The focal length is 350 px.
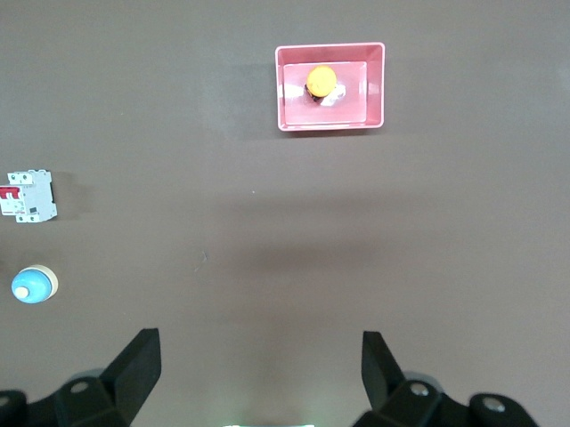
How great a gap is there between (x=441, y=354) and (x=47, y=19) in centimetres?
85.0

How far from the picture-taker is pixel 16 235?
1.903 feet

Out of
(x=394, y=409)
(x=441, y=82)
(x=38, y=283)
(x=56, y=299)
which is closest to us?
(x=394, y=409)

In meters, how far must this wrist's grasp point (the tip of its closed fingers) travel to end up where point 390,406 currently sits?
0.078

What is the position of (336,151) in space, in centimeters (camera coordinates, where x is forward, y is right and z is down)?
(54.9, 7.8, -10.1)

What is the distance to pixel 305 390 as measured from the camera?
0.647 meters

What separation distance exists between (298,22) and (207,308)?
0.489 m

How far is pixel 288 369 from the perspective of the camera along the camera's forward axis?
637 mm

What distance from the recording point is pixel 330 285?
599 mm

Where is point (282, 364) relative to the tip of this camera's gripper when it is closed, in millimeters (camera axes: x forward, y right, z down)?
(470, 3, 216)

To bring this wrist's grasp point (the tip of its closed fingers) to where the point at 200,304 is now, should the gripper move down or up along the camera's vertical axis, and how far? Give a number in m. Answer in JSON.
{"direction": "down", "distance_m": 0.099}

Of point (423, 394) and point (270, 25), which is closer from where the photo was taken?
point (423, 394)

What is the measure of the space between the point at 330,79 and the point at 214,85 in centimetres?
18.9

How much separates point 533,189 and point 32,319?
89.7cm

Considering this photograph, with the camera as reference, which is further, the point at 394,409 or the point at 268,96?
the point at 268,96

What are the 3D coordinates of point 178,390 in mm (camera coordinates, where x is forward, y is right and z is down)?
(648, -206, 334)

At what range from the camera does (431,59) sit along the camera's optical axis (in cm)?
51.9

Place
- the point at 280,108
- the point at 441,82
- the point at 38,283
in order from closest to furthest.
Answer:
the point at 280,108, the point at 441,82, the point at 38,283

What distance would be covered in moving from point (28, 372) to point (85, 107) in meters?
0.505

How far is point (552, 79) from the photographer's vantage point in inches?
20.64

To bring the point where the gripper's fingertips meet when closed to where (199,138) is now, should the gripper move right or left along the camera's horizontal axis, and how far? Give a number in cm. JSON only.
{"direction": "left", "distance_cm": 12.7}

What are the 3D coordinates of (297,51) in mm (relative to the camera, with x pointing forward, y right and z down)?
(463, 13, -221)

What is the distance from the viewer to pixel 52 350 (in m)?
0.631

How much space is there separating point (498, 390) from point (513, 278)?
225 mm

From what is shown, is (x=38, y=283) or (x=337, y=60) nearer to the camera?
(x=337, y=60)

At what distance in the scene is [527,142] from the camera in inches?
21.48

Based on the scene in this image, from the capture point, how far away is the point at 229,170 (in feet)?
1.823
